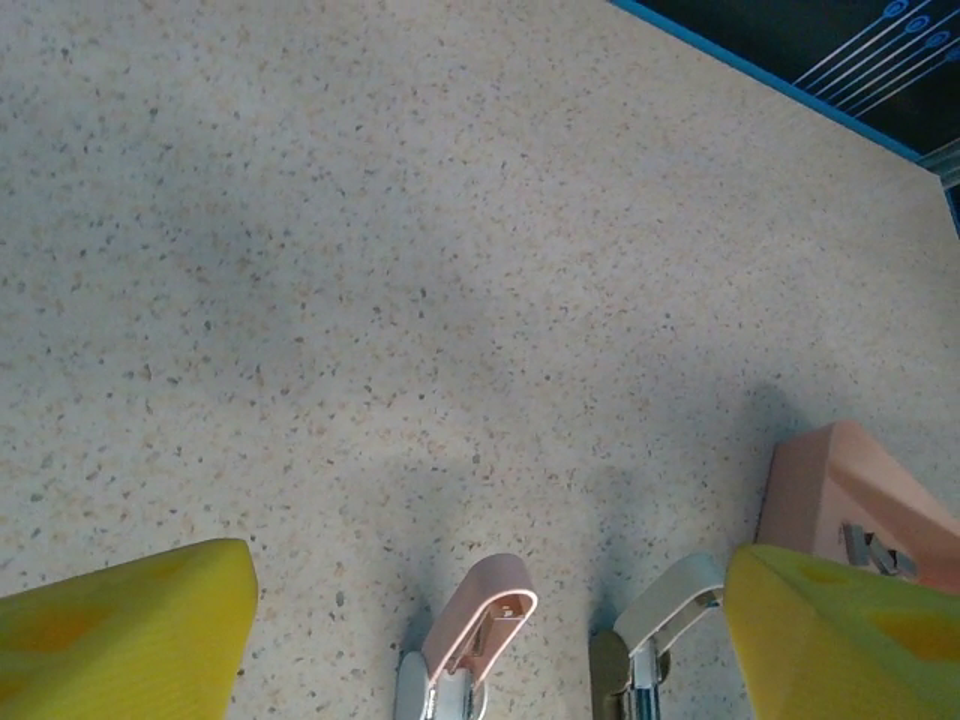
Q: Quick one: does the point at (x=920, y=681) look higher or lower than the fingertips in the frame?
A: Lower
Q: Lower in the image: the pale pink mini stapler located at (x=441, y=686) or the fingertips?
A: The pale pink mini stapler located at (x=441, y=686)
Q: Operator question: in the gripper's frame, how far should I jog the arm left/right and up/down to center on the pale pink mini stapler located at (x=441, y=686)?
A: 1.7 cm to the left, 13.3 cm down
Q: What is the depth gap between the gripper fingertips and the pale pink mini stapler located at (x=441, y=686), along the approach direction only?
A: Around 6.9 cm
